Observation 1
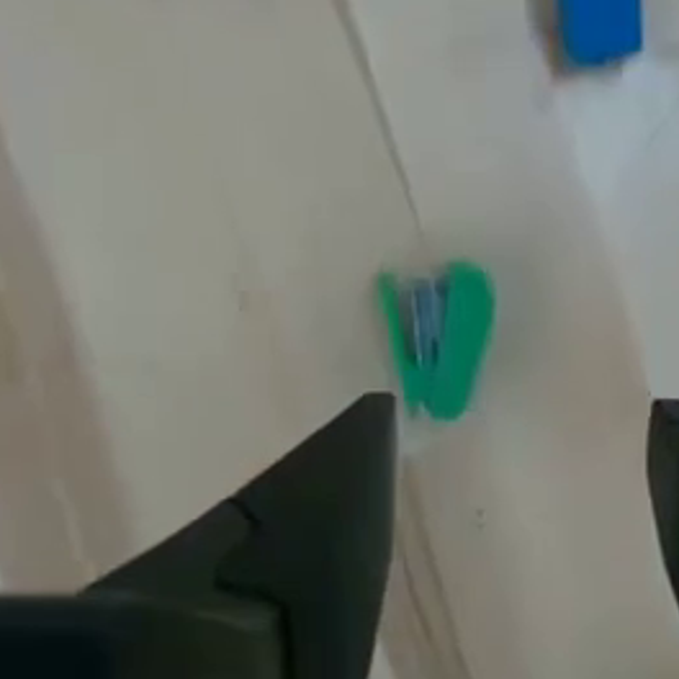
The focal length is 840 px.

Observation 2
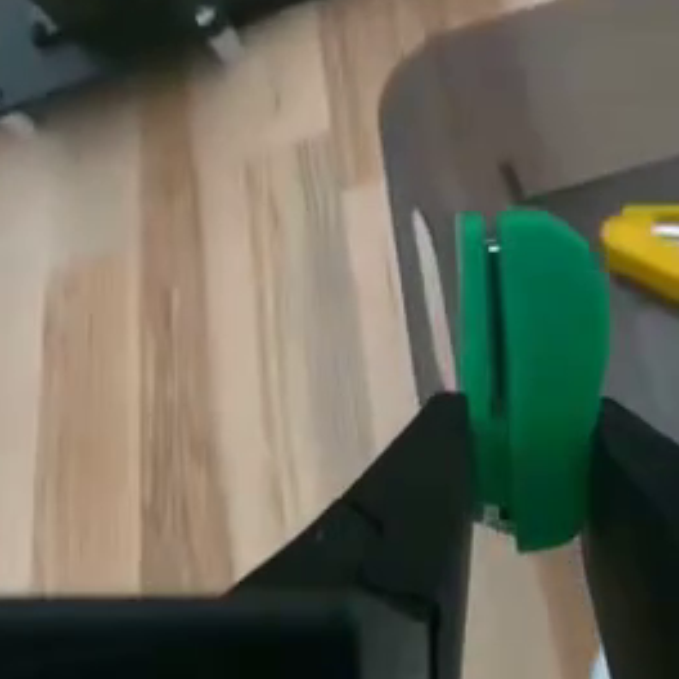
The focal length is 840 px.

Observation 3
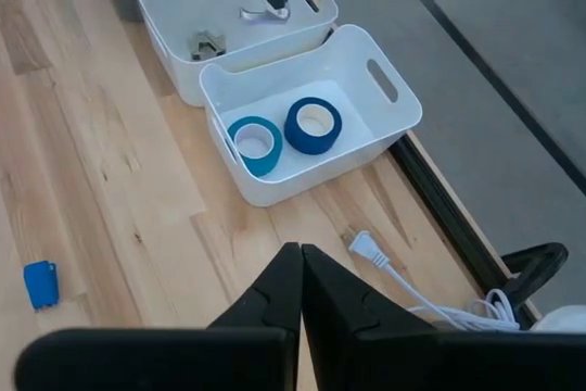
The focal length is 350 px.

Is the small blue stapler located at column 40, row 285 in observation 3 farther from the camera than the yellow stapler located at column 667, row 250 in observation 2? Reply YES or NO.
YES.

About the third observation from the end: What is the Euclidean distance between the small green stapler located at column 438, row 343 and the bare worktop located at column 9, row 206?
Around 11.6 centimetres.

